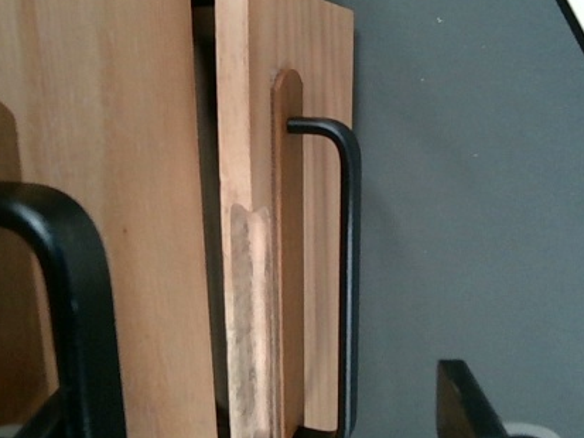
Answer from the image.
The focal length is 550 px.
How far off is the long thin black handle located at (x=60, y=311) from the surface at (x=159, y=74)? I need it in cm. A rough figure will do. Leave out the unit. 11
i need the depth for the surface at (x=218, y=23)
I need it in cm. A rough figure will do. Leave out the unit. 21
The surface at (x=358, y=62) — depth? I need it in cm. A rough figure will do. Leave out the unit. 35
